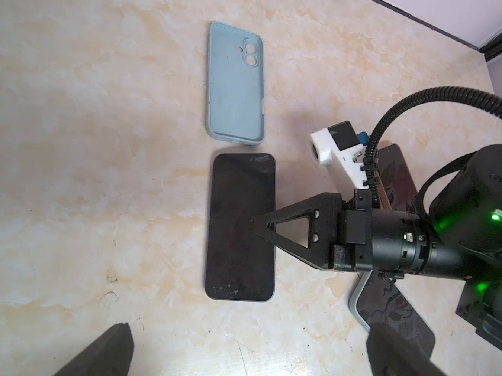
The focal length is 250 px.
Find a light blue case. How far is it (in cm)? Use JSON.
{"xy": [235, 64], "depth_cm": 32.6}
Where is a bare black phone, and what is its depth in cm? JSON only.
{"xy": [241, 254], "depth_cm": 27.2}
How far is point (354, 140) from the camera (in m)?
0.26
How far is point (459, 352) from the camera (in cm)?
38.5
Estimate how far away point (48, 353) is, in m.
0.20
